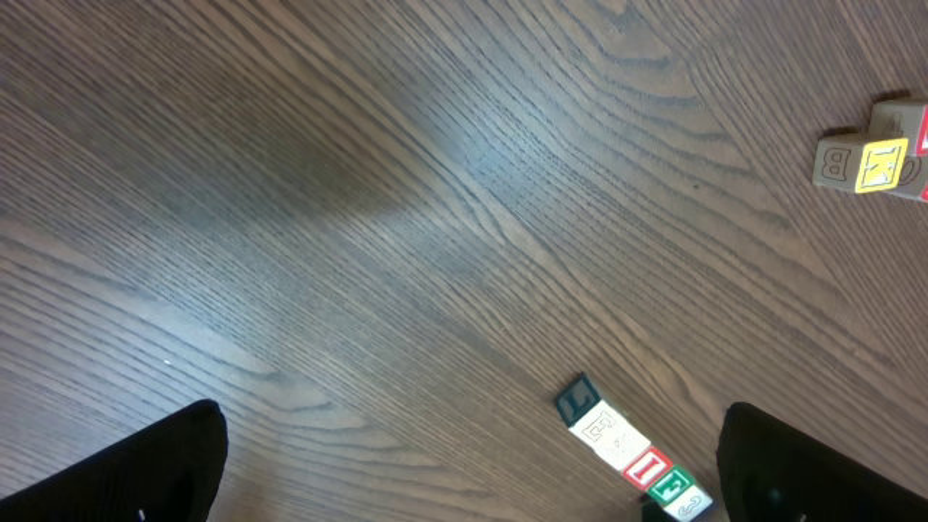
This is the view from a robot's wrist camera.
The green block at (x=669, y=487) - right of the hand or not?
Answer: yes
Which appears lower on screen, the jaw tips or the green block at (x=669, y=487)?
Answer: the green block at (x=669, y=487)
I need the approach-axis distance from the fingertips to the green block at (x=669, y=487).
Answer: about 16.2 cm
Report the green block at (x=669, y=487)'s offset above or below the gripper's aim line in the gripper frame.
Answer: down: 22.4 cm
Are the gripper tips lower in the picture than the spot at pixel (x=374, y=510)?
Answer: no
